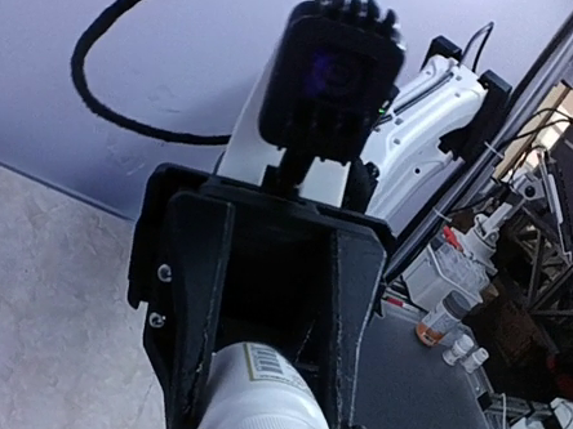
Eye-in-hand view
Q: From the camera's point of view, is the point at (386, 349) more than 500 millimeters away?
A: yes
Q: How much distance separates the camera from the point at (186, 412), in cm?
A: The point at (186, 412) sits about 10.1 centimeters away.
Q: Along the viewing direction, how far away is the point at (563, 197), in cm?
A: Roughly 65.4 centimeters.
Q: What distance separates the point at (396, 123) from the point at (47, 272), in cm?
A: Somewhere around 40.7 centimeters.
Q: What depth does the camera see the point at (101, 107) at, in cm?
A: Somewhere near 61.8 centimeters.
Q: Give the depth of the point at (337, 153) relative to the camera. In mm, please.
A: Somewhere near 149 millimeters.
